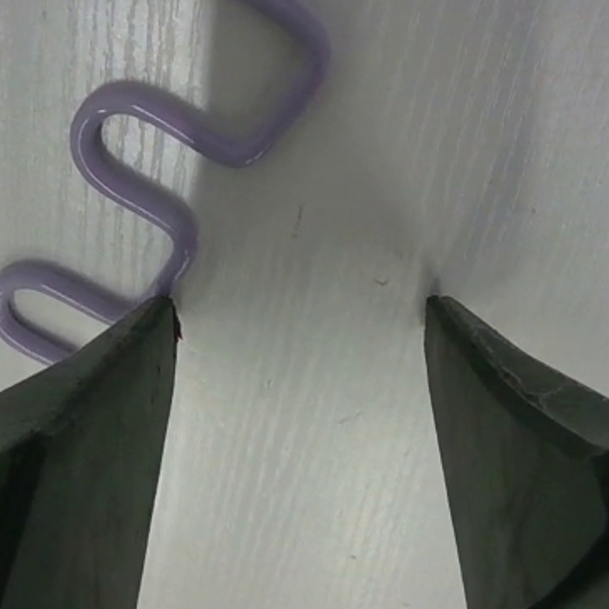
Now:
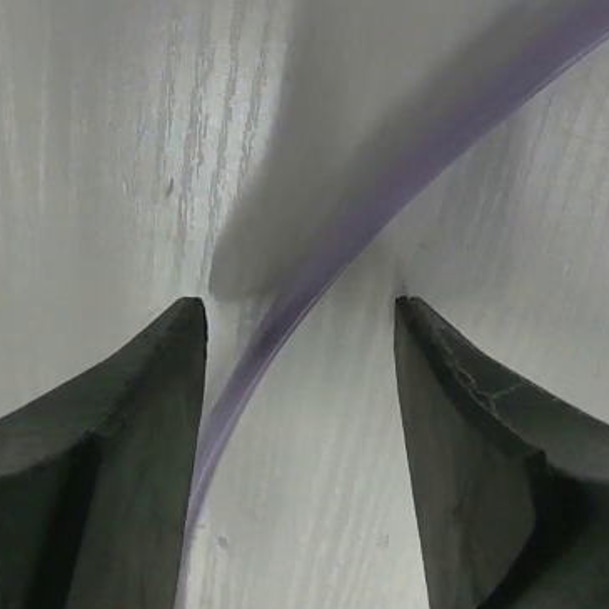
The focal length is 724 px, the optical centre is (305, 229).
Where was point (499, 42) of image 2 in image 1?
out of view
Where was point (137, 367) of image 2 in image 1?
on the gripper
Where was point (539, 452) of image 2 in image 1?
on the gripper
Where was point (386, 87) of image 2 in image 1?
out of view
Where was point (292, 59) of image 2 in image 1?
out of view
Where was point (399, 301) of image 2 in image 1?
on the gripper
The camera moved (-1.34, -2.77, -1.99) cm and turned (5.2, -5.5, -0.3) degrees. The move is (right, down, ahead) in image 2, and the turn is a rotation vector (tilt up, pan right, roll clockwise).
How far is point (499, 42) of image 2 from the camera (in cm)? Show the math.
Same point in image 1: out of view, so can't triangulate
Depth by eye ≈ 12.7 cm
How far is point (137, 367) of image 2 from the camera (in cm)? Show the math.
Same point in image 1: it moves with the camera, so can't triangulate
Depth by eye ≈ 10.2 cm
